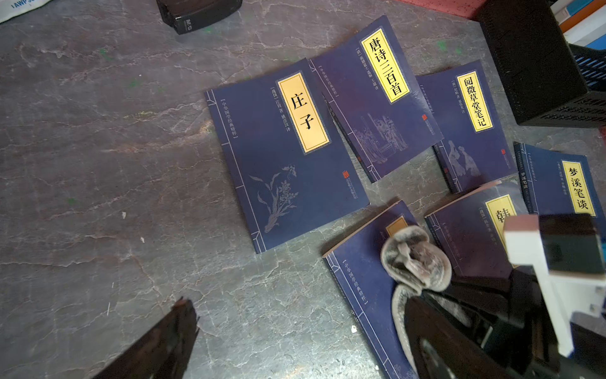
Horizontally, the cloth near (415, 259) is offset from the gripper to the right.
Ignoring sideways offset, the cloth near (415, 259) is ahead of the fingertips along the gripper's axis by 0.109 m.
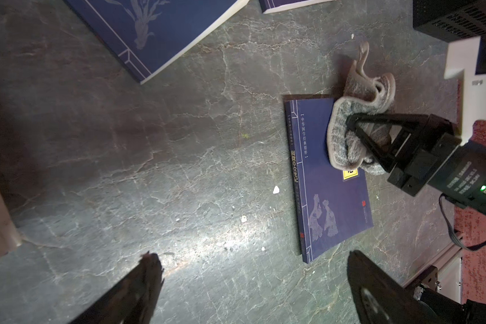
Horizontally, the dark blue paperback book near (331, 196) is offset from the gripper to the right.
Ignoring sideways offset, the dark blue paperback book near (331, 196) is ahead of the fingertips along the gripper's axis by 0.140 m.
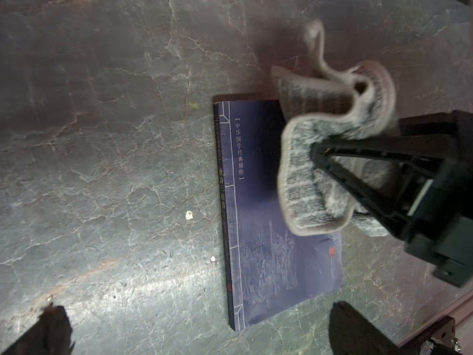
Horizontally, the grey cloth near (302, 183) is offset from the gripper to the right.
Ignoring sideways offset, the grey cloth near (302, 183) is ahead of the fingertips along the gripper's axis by 0.117 m.
